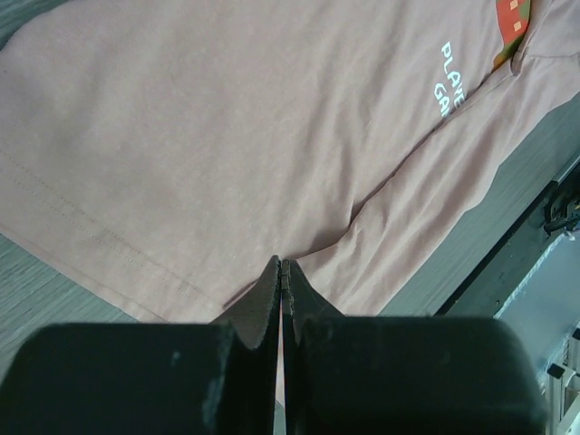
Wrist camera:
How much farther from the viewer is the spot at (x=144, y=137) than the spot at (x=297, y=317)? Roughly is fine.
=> With the spot at (x=297, y=317) set to zero depth, the spot at (x=144, y=137) sits at 10 centimetres.
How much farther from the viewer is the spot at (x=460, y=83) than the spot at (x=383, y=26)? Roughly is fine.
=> With the spot at (x=383, y=26) set to zero depth, the spot at (x=460, y=83) sits at 7 centimetres.
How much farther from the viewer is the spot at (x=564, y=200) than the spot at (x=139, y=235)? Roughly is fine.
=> With the spot at (x=139, y=235) set to zero depth, the spot at (x=564, y=200) sits at 32 centimetres.
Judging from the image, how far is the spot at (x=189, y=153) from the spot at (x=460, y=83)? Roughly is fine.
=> In the real scene, the spot at (x=189, y=153) and the spot at (x=460, y=83) are separated by 25 centimetres, point to point.
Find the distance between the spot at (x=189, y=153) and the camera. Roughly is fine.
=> Along the camera's viewing axis, the spot at (x=189, y=153) is 20 centimetres out.
